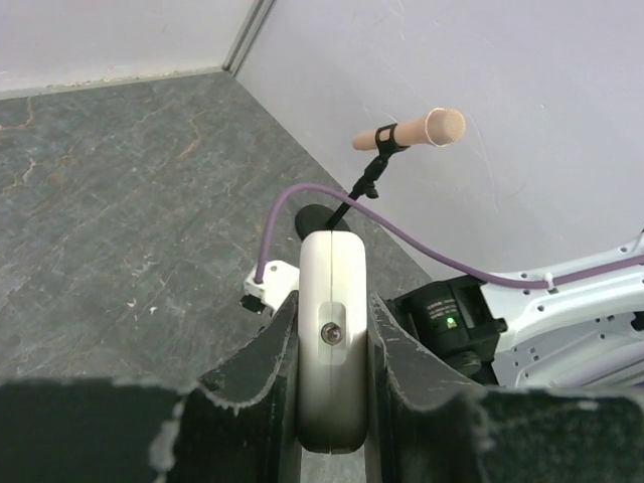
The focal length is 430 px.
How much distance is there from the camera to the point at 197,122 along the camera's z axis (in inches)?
30.75

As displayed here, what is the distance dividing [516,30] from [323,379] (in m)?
0.76

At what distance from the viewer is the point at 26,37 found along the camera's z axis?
58.0cm

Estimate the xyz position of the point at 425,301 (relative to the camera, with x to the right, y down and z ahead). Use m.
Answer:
(0.094, 0.054, 0.391)

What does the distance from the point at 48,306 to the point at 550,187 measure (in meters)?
0.77

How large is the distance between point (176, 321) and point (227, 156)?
34.3 centimetres

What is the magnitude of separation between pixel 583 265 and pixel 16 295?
1.828 ft

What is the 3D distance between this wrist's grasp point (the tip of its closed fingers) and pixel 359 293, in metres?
0.04

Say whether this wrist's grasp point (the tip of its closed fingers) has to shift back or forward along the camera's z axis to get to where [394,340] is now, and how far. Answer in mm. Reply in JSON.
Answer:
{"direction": "back", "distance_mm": 49}

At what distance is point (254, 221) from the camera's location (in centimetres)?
71.1

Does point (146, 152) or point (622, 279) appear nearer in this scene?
point (622, 279)

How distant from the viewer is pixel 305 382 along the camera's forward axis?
0.348 feet

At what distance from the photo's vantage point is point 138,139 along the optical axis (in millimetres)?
678

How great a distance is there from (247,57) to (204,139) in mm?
296

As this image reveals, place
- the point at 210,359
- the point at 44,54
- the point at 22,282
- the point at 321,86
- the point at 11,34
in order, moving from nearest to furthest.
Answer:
1. the point at 22,282
2. the point at 210,359
3. the point at 11,34
4. the point at 44,54
5. the point at 321,86

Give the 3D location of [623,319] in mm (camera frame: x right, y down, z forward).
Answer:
(323, 84, 447)

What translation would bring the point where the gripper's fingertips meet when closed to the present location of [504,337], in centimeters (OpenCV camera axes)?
(15.2, 6.3, 21.5)

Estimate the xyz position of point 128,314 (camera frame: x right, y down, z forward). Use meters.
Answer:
(-0.223, 0.084, 0.507)

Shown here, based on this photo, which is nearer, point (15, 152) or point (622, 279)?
point (622, 279)

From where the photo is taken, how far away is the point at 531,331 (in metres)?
0.37

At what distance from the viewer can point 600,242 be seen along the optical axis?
74.5 cm

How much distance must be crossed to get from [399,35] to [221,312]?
22.87 inches

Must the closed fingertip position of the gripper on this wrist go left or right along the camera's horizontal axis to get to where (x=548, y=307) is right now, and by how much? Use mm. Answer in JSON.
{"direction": "right", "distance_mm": 193}

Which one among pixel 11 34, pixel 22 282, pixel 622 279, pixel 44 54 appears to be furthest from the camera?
pixel 44 54

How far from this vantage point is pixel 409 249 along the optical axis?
0.91 meters

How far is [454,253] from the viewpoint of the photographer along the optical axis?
88.8 cm

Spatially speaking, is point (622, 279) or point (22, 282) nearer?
point (622, 279)
